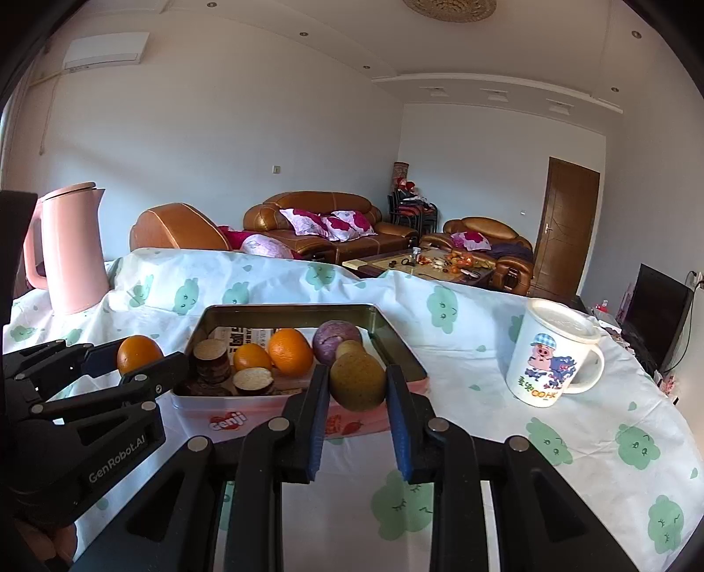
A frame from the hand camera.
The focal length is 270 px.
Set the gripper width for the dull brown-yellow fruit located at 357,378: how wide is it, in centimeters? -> 2.3cm
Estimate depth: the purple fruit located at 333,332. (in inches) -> 9.9in
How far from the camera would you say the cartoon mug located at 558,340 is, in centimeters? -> 20.0cm
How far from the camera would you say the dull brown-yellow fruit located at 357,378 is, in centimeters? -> 10.8cm
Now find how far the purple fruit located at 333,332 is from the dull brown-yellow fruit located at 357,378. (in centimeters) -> 14.6cm
